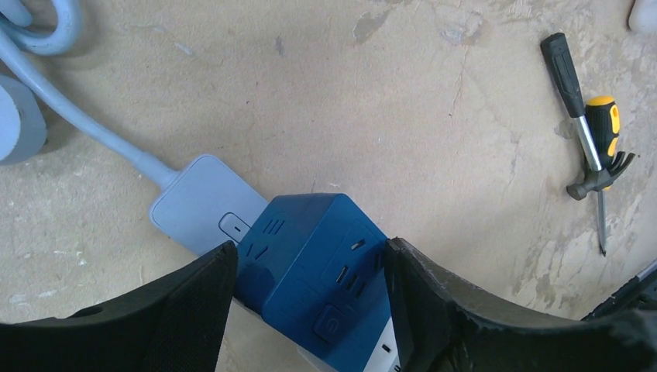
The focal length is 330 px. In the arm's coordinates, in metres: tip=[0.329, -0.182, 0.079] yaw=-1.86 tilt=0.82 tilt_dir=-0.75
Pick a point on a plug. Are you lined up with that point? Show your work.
Plug: at (311, 280)
Going straight down, the gripper lands at: (315, 243)
Gap right in the image ≈ -0.010 m
Gap up in the image ≈ -0.008 m
Image right, in the arm's axes = (cos(yaw), sin(yaw)) = (cos(-1.86), sin(-1.86)) = (-0.285, -0.958)
Image up, in the arm's axes = (-sin(yaw), cos(yaw)) = (0.958, -0.285)
Move = gap right * image right + gap up * image up = -0.010 * (-0.285, -0.958) + (-0.008) * (0.958, -0.285) = (-0.005, 0.012) m
New position = tip + move = (0.329, -0.182) + (-0.005, 0.012) = (0.324, -0.170) m
Length of the move = sqrt((-0.005)^2 + 0.012^2) = 0.013 m
Lined up (within 0.02 m)? 0.013 < 0.02, so yes
